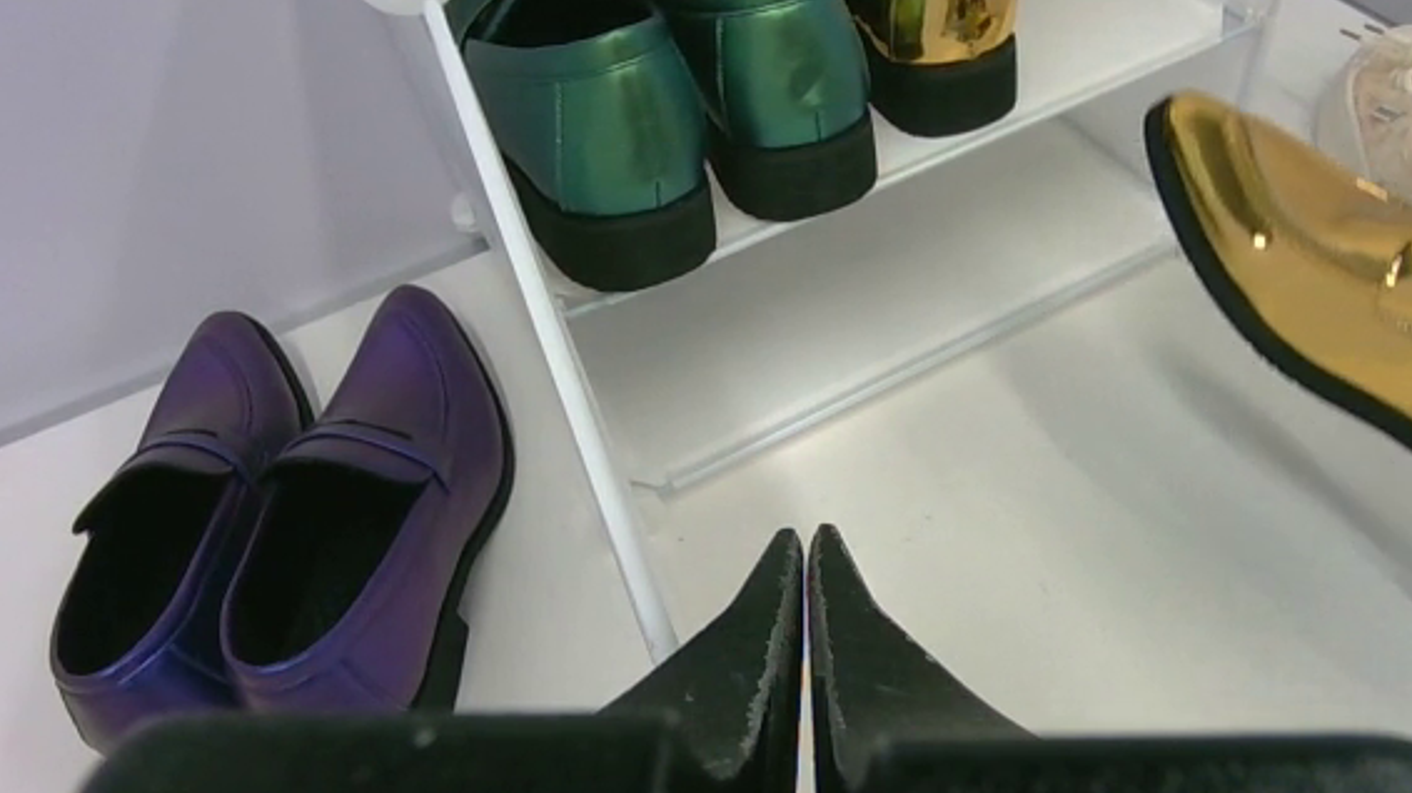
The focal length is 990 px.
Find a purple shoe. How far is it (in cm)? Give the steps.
Pixel: (387, 497)
Edge pixels: (268, 480), (485, 538)
Size in pixels = sqrt((485 - 268)^2 + (538 - 480)^2) = 225 px
True size: about 10.8 cm
Depth = focal length * true size / size in pixels = 990 * 10.8 / 225 = 47.5 cm
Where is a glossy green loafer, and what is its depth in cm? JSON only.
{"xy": [754, 8], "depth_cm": 40.9}
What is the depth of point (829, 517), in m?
0.537
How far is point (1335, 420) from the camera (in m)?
0.551
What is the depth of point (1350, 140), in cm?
63.5
